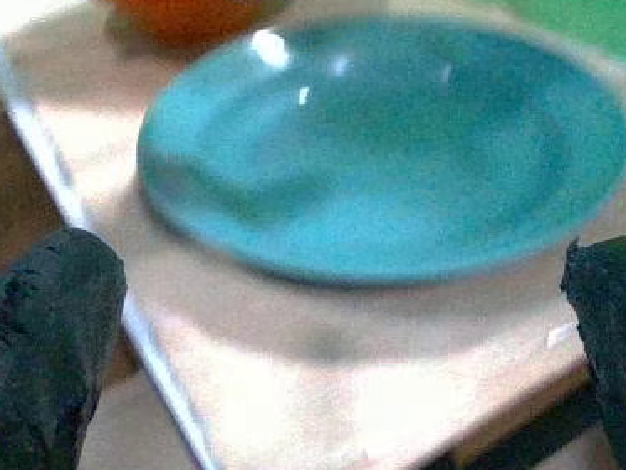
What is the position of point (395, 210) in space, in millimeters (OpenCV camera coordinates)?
(36, -11, 305)

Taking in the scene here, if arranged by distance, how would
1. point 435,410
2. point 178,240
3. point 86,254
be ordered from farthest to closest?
point 178,240
point 435,410
point 86,254

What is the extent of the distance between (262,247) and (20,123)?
0.767 ft

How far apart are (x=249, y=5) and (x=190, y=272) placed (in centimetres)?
23.6

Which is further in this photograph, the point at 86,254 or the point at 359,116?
the point at 359,116

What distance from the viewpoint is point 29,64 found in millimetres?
493

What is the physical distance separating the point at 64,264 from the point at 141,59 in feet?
1.373

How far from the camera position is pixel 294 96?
38.7 centimetres

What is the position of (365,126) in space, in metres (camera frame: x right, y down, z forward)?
(0.027, -0.057, 0.362)

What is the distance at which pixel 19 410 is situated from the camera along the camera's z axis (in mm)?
67

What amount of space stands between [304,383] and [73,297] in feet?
0.570

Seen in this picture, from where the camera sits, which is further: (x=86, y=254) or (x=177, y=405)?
(x=177, y=405)

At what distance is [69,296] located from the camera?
8.3cm

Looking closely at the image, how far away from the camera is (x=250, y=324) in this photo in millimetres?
273

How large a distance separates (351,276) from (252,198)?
0.090 meters

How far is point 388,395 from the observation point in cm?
24.2

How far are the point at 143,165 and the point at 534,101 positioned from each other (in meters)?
0.199

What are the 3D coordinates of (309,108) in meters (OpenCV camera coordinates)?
(-0.002, -0.071, 0.380)

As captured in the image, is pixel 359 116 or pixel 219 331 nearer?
pixel 219 331

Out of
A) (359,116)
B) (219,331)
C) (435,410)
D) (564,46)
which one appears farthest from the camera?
(564,46)

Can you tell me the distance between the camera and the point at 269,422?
0.239 m

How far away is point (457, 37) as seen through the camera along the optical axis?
38.9cm

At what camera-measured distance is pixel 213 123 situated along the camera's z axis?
35.9 centimetres
